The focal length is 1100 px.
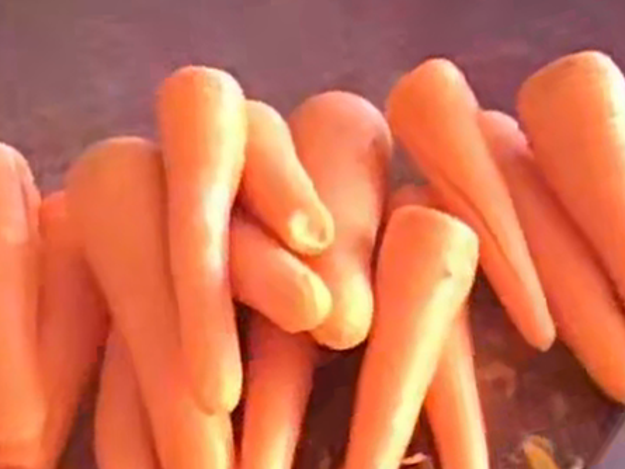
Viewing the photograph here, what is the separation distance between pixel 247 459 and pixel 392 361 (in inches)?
3.24

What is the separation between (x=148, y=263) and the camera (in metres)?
0.55

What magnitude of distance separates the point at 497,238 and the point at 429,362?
85 millimetres

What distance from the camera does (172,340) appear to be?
52.3 cm

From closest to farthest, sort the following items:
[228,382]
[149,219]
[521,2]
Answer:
[228,382]
[149,219]
[521,2]

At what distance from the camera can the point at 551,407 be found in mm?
555

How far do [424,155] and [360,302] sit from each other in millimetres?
119

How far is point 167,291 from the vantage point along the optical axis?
53.8 centimetres

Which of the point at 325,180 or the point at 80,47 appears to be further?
the point at 80,47

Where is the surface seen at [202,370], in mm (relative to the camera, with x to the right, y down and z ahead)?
(-49, 61, 503)

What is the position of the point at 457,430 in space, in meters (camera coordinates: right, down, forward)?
(0.070, 0.096, 0.532)

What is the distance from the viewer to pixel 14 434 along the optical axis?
0.54m

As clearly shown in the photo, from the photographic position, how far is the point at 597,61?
0.60 m

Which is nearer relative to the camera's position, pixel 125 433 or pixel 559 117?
pixel 125 433

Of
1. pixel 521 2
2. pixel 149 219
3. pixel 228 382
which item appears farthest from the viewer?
pixel 521 2

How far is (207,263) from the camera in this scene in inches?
20.93

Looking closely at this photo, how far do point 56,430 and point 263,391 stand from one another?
0.330 ft

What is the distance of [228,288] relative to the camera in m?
0.53

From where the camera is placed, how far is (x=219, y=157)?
0.56m

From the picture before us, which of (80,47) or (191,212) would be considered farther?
(80,47)

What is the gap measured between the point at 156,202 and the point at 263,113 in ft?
0.31

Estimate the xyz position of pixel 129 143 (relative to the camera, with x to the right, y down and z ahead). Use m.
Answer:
(-0.093, -0.046, 0.589)

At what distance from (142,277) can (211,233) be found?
0.133 ft
